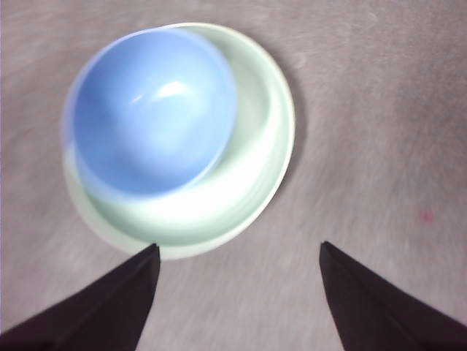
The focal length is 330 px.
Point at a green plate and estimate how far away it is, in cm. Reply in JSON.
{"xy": [190, 221], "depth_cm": 28.7}
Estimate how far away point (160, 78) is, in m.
0.315
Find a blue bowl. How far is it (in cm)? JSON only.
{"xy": [151, 107], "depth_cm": 31.9}
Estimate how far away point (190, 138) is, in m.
0.305
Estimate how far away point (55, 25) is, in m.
0.358
